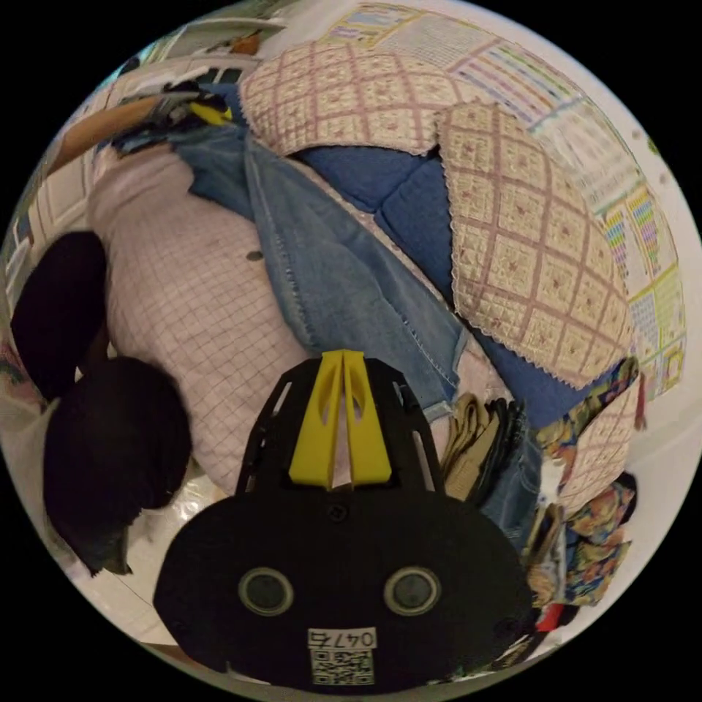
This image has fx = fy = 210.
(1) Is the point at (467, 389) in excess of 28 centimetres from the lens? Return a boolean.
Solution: True
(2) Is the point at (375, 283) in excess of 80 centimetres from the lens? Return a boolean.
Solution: False
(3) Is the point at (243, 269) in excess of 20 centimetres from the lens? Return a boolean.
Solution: True
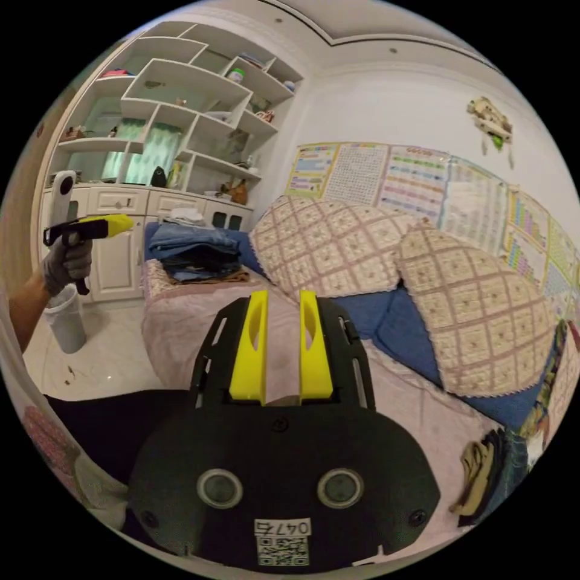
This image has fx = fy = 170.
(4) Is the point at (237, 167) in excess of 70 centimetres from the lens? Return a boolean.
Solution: True
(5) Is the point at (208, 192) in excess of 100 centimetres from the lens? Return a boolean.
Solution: True
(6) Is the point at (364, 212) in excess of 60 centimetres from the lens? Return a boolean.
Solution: True
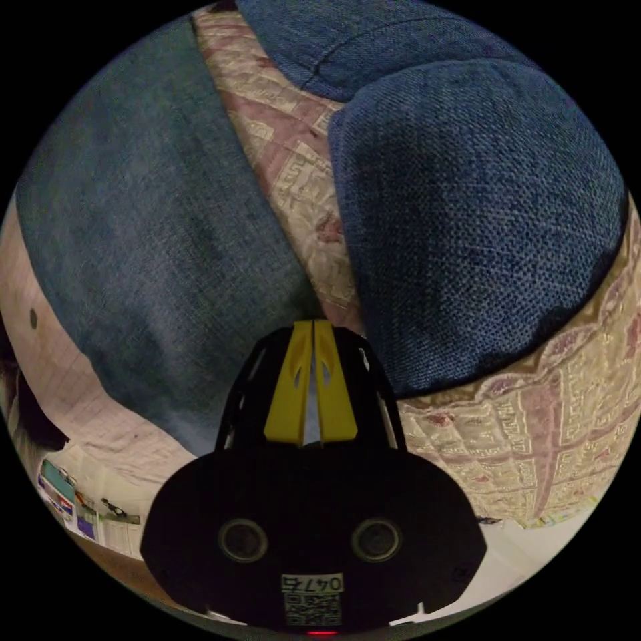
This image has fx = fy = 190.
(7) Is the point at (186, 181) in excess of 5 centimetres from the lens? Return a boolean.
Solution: True
